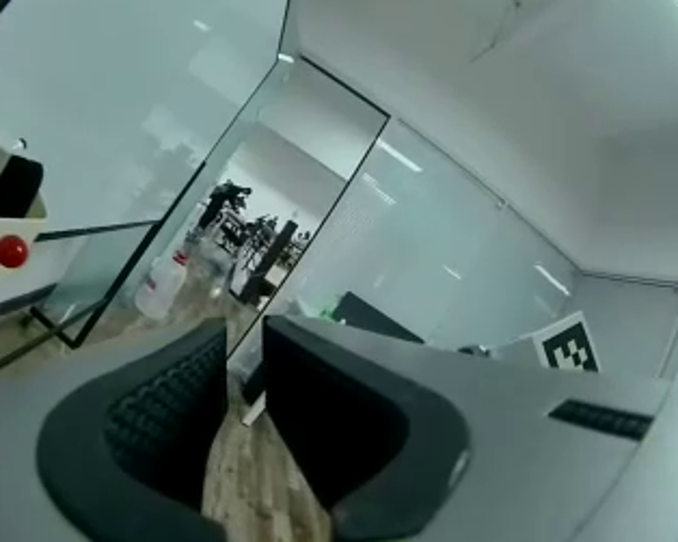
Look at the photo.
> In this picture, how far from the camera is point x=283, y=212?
3.37 metres
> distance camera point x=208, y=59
0.57 metres
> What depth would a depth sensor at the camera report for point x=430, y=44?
2.41 metres
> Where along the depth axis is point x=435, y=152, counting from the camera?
2.60 metres
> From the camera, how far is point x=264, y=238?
3.76 metres
